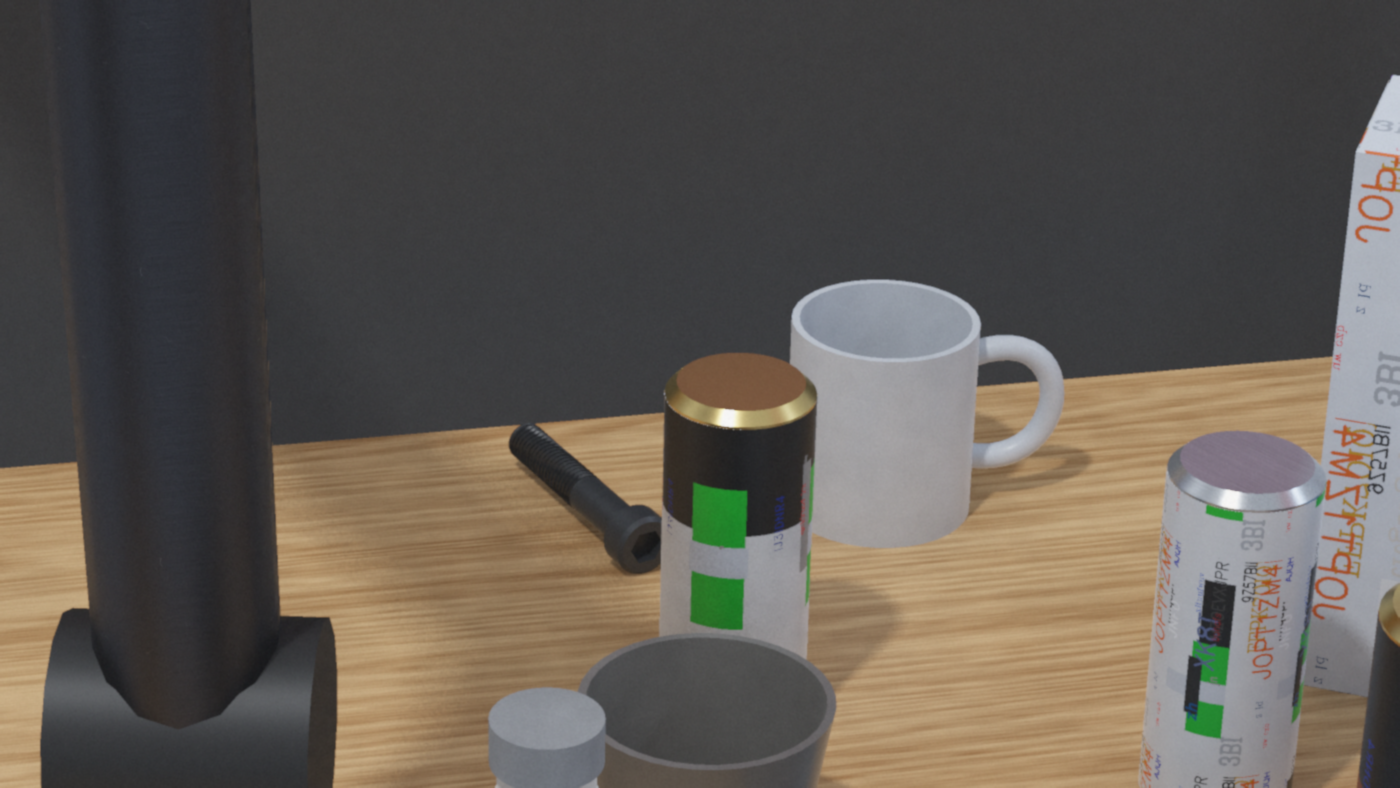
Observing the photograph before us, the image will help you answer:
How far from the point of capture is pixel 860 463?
143.7 cm

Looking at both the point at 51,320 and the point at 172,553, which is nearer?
the point at 172,553

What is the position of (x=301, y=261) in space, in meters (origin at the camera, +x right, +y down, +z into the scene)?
(-0.176, -0.059, 1.634)

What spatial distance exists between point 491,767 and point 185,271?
162mm

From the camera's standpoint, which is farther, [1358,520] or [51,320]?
[51,320]

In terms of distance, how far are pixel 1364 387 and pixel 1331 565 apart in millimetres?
73

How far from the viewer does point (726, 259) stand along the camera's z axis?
1.68 metres

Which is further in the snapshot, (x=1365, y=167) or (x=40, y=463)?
(x=40, y=463)

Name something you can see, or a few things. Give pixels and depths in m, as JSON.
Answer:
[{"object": "mug", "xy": [904, 408], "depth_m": 1.425}, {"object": "bolt", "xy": [592, 500], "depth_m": 1.445}]

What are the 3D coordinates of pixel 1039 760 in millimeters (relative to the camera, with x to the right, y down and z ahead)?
(121, 131, 1317)

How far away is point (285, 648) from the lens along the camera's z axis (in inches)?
42.78

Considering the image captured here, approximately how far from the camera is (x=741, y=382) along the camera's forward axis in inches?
50.43

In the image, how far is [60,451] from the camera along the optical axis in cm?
165.0

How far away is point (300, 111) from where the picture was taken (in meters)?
1.60

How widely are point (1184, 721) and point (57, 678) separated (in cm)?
39.6

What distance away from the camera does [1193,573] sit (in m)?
1.23

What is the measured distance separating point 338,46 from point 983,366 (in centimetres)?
35.1

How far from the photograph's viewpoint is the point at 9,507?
57.71 inches
